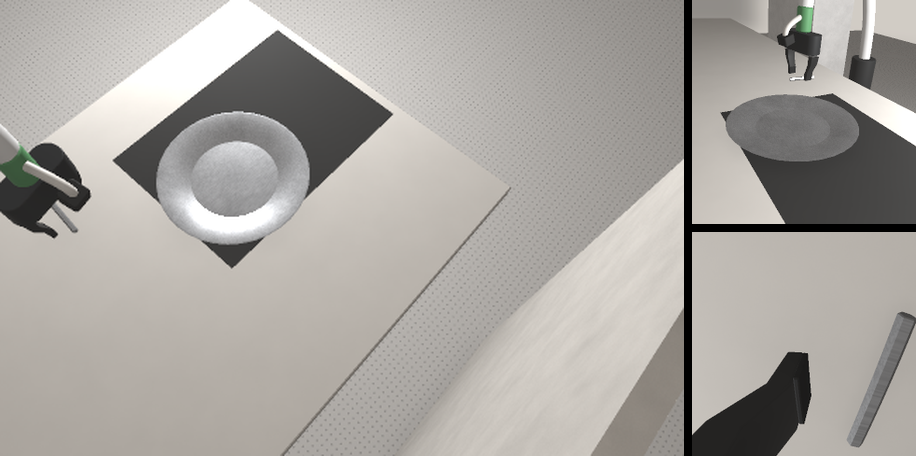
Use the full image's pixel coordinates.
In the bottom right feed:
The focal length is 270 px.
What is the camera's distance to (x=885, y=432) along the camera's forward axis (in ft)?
0.452

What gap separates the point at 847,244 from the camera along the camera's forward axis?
0.333 ft

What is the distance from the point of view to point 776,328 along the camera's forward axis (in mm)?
123

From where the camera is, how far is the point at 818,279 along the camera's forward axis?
0.110m

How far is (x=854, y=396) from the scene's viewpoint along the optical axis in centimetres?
13.1

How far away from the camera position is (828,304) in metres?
0.114
